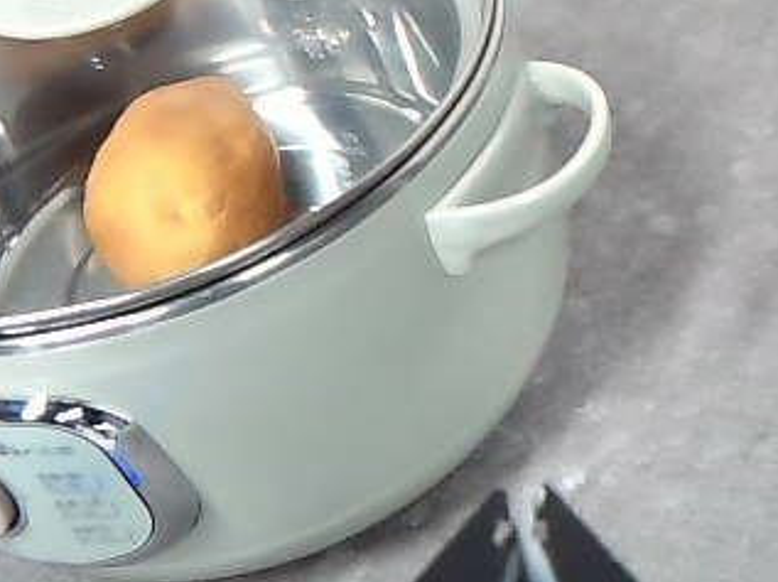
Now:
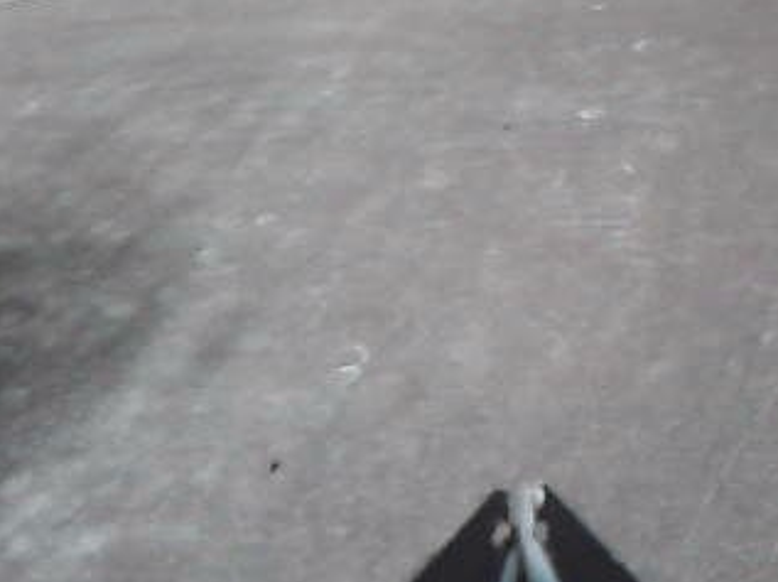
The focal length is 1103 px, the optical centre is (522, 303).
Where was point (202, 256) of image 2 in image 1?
[736, 170]
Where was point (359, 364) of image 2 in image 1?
out of view
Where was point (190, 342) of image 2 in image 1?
[735, 282]
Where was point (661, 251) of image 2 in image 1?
out of view
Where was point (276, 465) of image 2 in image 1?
out of view
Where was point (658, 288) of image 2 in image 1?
out of view
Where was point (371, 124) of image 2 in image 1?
out of view
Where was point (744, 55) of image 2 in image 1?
out of view
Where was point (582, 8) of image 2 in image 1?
out of view
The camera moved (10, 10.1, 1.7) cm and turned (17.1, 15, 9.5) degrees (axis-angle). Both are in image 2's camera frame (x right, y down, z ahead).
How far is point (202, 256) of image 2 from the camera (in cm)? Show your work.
Match in image 1: (736, 170)
Lens distortion: small
Without the rotation = (736, 170) rotated by (-17.1, -15, -9.5) degrees = (447, 493)
Parallax in x = 447 - 202 = 245 px
Pixels from centre = 447 - 522 = -75 px
Depth = (focal length * move right - pixels from centre * move ahead) / parallax = (1103 * 10 - (-75) * 1.7) / 245 = (11030 - (-127.5)) / 245 = 11157.5 / 245 = 45.5 cm
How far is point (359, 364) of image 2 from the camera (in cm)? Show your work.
Match in image 1: out of view, so can't triangulate
Estimated depth: about 37.6 cm
